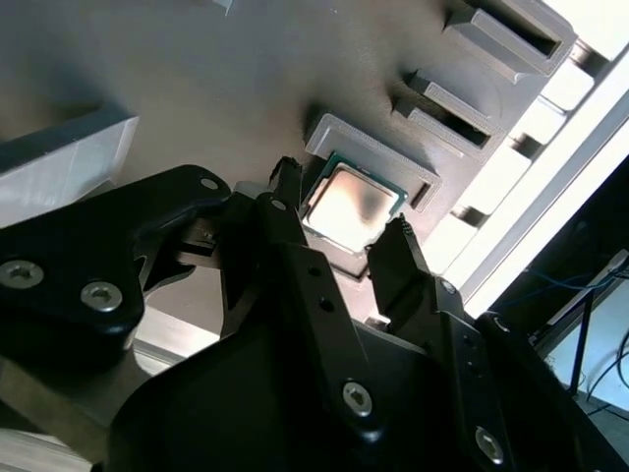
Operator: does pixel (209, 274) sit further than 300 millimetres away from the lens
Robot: No.
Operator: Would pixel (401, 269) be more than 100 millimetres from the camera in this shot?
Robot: Yes.
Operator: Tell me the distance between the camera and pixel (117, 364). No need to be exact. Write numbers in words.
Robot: Sixty-eight millimetres.
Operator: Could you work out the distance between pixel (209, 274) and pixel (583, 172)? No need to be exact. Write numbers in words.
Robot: One hundred eighty-seven millimetres.
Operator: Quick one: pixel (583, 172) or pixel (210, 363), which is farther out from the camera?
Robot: Pixel (583, 172).
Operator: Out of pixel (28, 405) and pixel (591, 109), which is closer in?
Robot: Pixel (28, 405).
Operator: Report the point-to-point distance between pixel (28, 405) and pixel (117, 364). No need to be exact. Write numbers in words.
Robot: Fourteen millimetres.
